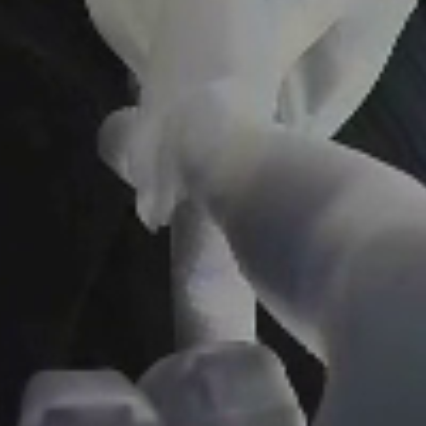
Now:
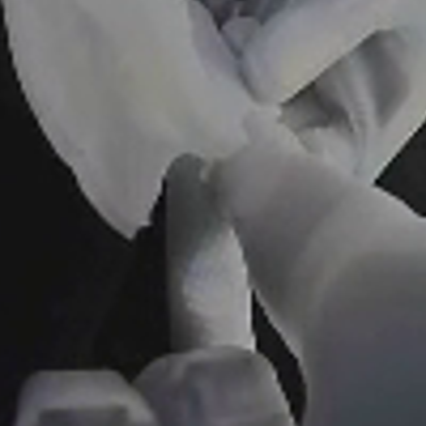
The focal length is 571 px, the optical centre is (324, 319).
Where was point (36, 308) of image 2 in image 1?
[5, 316]
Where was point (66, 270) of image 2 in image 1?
[34, 278]
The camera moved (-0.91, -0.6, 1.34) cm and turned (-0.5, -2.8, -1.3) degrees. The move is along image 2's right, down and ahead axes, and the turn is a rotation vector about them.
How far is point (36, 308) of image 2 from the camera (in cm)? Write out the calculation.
Match in image 1: (5, 316)
Lens distortion: too large to triangulate
Depth by eye ≈ 59.4 cm
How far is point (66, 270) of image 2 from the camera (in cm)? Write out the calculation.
Match in image 1: (34, 278)
Lens distortion: too large to triangulate
Depth by eye ≈ 64.0 cm
